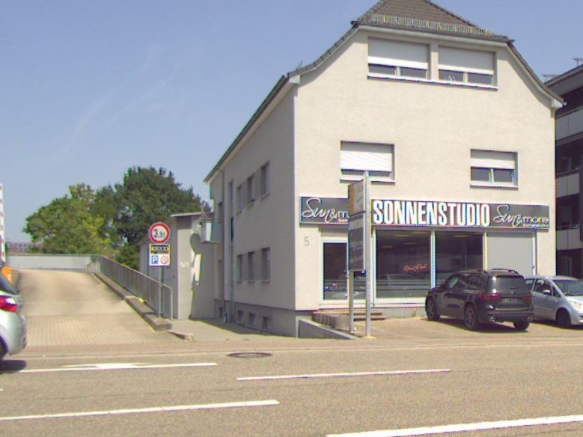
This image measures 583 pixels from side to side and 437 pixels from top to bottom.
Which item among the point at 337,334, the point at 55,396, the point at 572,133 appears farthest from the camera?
the point at 572,133

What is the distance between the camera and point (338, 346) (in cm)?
1321

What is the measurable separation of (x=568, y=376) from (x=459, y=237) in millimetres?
20639

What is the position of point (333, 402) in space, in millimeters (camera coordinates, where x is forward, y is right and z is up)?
(7898, 463, -1908)

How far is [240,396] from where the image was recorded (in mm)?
8072

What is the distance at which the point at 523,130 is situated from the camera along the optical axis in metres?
26.5

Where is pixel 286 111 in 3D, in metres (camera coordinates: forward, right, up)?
(25.38, -0.08, 3.41)

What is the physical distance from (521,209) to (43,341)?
19.7 metres

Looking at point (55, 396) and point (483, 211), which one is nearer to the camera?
point (55, 396)

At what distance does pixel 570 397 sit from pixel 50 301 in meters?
7.03

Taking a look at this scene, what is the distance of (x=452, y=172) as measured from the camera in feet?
84.4

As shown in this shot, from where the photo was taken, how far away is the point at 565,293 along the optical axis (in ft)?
70.2

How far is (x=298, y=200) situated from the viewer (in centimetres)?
2448

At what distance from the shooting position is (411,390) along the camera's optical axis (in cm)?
836

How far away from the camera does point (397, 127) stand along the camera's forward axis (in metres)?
25.5

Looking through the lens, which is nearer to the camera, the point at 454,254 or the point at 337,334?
the point at 337,334

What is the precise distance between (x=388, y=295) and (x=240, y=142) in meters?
12.9

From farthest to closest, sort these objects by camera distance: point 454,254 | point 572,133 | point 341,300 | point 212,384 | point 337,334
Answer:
point 572,133 → point 454,254 → point 341,300 → point 337,334 → point 212,384

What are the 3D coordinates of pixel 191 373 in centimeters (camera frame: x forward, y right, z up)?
(993, -129, -196)

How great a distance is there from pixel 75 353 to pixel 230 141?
25.1 meters

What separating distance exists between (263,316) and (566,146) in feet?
70.3

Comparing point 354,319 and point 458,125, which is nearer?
point 354,319

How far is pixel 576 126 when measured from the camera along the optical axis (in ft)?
121
